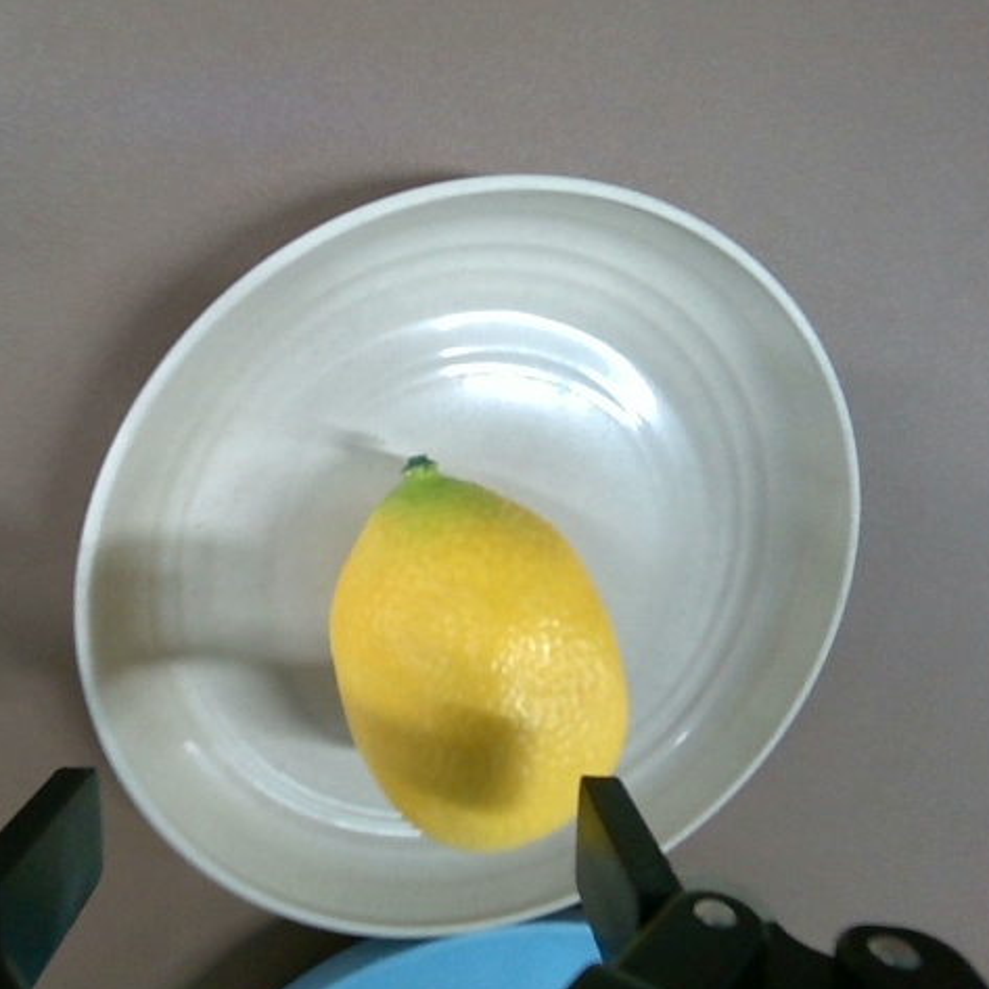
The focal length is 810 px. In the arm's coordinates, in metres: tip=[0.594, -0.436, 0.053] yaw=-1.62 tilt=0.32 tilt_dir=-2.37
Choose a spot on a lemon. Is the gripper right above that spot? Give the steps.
Lemon: pixel (479, 659)
Where the gripper would land: (306, 695)
Offset right in the image ≈ 0.027 m
Offset up in the image ≈ 0.034 m
Image right, in the arm's axes = (cos(yaw), sin(yaw)) = (cos(-1.62), sin(-1.62)) = (-0.049, -0.999)
Image up, in the arm's axes = (-sin(yaw), cos(yaw)) = (0.999, -0.049)
Move = offset right * image right + offset up * image up = 0.027 * (-0.049, -0.999) + 0.034 * (0.999, -0.049) = (0.033, -0.029) m
New position = tip + move = (0.594, -0.436) + (0.033, -0.029) = (0.627, -0.465) m
Distance to move = sqrt(0.033^2 + (-0.029)^2) = 0.044 m
Lined up (within 0.02 m)? 0.044 >= 0.02, so no
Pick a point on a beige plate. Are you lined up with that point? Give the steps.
Beige plate: pixel (720, 373)
Where the gripper would land: (306, 695)
Offset right in the image ≈ 0.107 m
Offset up in the image ≈ 0.078 m
Image right, in the arm's axes = (cos(yaw), sin(yaw)) = (cos(-1.62), sin(-1.62)) = (-0.049, -0.999)
Image up, in the arm's axes = (-sin(yaw), cos(yaw)) = (0.999, -0.049)
Move = offset right * image right + offset up * image up = 0.107 * (-0.049, -0.999) + 0.078 * (0.999, -0.049) = (0.073, -0.111) m
New position = tip + move = (0.594, -0.436) + (0.073, -0.111) = (0.667, -0.547) m
Distance to move = sqrt(0.073^2 + (-0.111)^2) = 0.133 m
Lined up (within 0.02 m)? 0.133 >= 0.02, so no
